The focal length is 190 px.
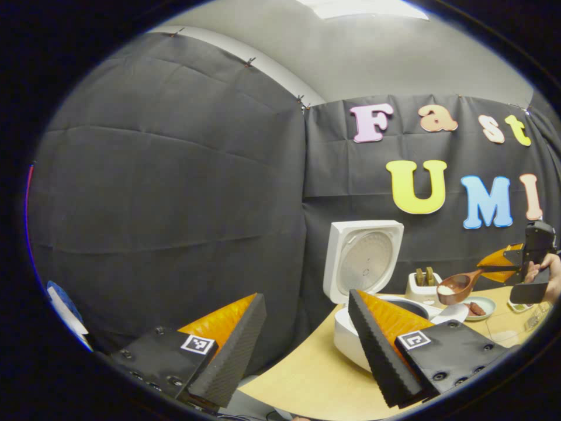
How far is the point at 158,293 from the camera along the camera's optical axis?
48.3 centimetres

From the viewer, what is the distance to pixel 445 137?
0.673 m

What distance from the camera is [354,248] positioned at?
0.433 metres

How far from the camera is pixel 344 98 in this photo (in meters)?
2.510

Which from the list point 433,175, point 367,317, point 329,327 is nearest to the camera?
point 367,317

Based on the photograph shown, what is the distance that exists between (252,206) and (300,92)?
7.817 ft

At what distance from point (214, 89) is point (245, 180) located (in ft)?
1.783

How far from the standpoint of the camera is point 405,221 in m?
0.814

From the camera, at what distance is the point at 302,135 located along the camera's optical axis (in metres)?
1.257

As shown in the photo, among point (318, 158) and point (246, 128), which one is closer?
point (246, 128)

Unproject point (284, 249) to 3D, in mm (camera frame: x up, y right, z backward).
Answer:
(-250, 19, -1020)

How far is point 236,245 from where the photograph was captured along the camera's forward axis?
0.787 meters

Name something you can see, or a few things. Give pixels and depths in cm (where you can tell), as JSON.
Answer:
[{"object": "white rice cooker", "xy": [344, 336], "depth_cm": 35.5}, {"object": "wooden spoon", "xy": [455, 286]}, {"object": "white chopstick holder", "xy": [422, 285], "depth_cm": 48.0}]

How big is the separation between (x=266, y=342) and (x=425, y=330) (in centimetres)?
111.6

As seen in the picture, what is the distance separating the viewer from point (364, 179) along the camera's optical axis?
3.220 feet

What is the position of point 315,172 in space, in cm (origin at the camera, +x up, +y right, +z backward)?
(28.0, 22.3, -117.6)

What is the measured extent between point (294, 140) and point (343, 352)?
1.284m

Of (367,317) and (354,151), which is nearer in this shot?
(367,317)
